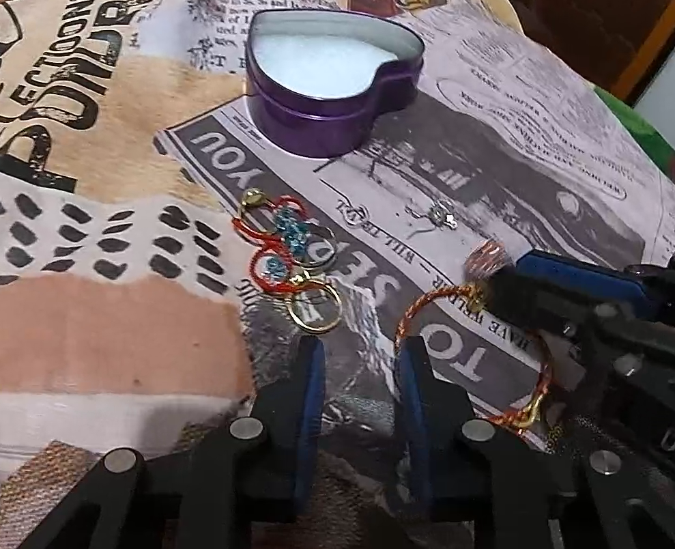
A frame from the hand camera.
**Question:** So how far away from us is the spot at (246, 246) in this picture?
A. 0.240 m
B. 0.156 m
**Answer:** B

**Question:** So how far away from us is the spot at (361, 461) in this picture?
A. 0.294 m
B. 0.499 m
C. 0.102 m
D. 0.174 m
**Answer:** C

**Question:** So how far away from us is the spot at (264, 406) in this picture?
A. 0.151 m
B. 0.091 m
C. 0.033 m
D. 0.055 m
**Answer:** B

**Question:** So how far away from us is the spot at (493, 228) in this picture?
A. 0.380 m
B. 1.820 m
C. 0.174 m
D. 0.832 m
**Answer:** C

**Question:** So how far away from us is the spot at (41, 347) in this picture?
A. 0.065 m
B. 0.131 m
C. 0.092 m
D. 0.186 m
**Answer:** C

